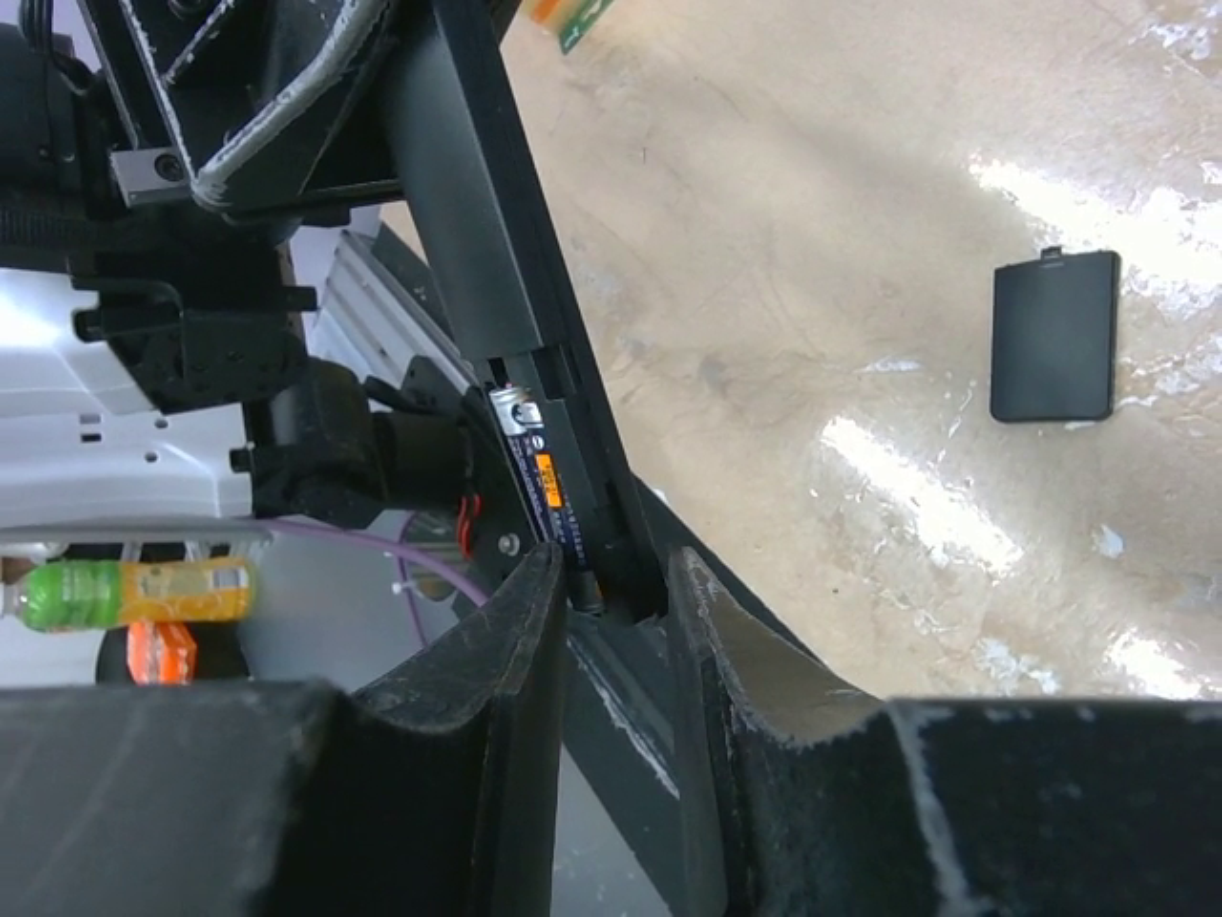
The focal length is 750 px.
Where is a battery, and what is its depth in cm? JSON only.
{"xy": [520, 415], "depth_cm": 13.6}
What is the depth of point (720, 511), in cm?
36.0
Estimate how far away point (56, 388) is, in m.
0.28
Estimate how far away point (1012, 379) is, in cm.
26.3
